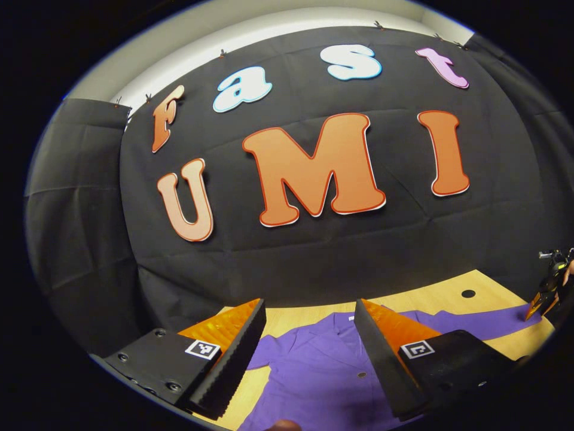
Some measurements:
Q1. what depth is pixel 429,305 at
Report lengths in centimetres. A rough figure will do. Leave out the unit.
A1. 45

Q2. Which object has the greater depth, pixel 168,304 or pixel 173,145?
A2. pixel 168,304

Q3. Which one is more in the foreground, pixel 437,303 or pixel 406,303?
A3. pixel 437,303

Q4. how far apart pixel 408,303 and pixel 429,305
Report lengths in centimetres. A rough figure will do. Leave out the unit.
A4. 8

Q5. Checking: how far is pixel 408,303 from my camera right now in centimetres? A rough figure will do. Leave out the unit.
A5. 52

